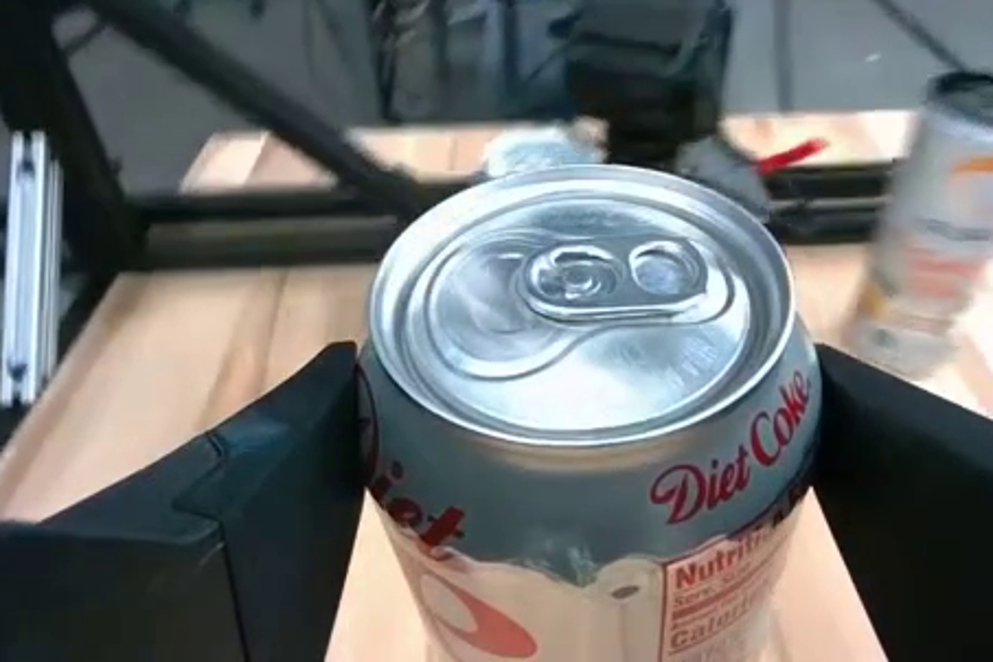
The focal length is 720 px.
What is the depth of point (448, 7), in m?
2.592
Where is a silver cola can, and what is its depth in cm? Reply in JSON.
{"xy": [592, 369], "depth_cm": 7.9}
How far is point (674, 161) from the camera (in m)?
0.450
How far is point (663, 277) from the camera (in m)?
0.090
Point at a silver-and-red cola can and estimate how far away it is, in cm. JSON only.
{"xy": [967, 172], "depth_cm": 31.0}
